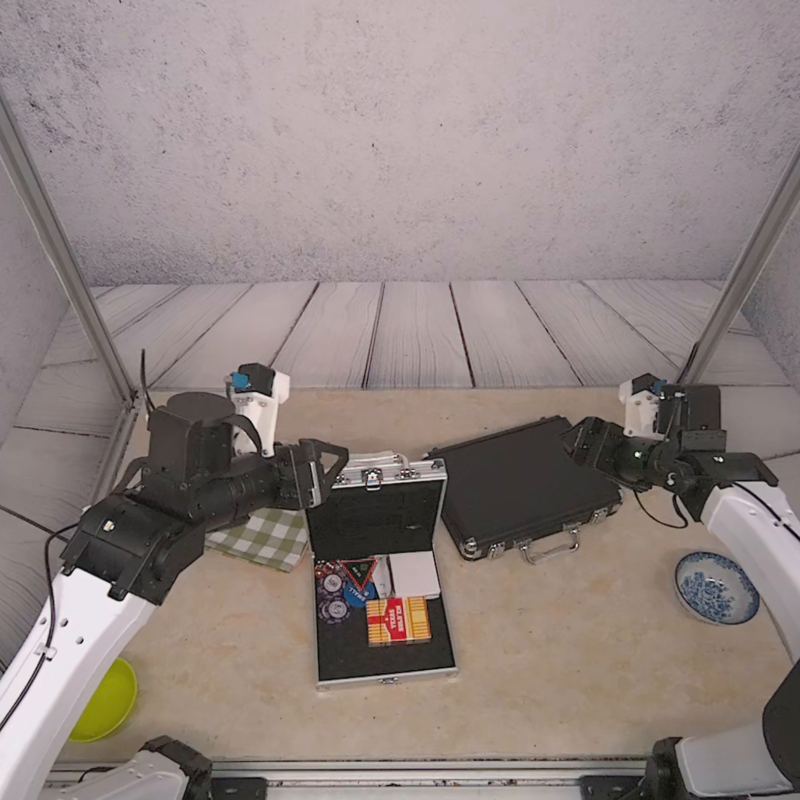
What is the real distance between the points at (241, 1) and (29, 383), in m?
0.64
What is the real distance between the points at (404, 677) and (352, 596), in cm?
14.4
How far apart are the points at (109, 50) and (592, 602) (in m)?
1.07
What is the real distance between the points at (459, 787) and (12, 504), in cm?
74.4
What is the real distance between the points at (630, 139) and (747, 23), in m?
0.18
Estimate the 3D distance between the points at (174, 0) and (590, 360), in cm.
93.9
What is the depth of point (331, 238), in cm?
101.7
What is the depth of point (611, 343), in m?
1.20
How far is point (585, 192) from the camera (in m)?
0.95
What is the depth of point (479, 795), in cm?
76.0
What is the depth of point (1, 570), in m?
0.85
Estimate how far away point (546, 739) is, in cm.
80.8
